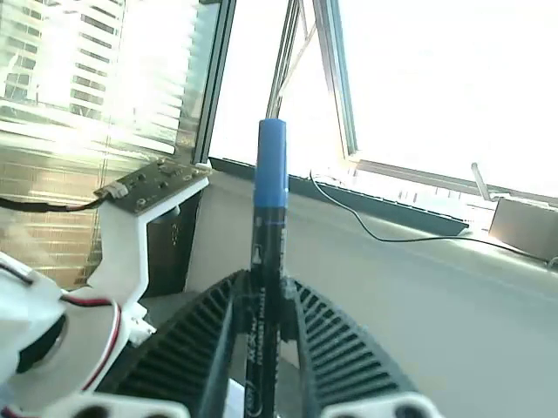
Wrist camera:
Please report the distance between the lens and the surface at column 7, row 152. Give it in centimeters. 60.2 centimeters.
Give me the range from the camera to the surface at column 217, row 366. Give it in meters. 0.088 meters.
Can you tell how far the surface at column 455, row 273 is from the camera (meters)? 0.463 meters.
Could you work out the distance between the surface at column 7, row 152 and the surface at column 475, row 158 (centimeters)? 86.6 centimeters.
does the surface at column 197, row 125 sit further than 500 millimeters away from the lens Yes.
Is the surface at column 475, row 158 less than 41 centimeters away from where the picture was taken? No.
